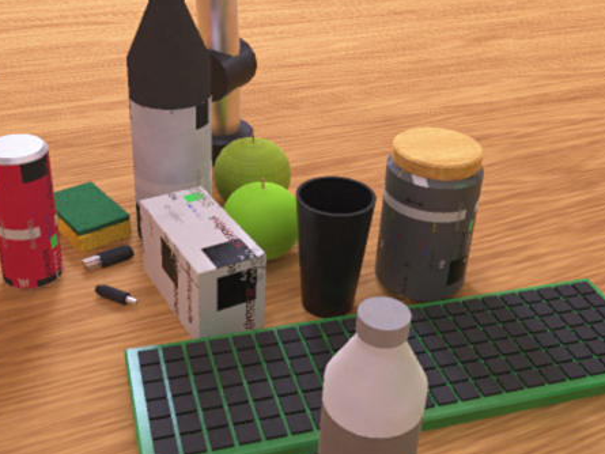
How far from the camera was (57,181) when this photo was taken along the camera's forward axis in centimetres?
87.1

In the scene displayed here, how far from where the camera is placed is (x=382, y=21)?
4.805ft

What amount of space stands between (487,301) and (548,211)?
226 millimetres

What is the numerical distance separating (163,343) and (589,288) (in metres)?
0.389

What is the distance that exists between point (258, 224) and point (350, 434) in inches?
11.79

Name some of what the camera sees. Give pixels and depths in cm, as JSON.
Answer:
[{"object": "cup", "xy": [332, 242], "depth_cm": 63.4}, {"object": "sponge", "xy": [90, 218], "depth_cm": 75.9}, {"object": "plug", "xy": [114, 295], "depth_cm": 68.4}, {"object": "bottle", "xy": [169, 82], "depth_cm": 67.3}]

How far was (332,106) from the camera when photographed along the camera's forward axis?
1.094m

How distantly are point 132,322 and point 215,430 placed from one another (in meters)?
0.159

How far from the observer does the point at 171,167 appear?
718 millimetres

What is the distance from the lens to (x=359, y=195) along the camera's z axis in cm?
66.9

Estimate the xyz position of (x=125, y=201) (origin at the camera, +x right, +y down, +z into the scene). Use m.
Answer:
(-0.193, -0.028, 0.840)

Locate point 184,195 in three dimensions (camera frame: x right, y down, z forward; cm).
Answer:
(-10.9, -2.9, 70.7)

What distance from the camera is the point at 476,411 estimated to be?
0.582 meters

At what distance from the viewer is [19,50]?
1.225 m

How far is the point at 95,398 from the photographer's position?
59.1 cm
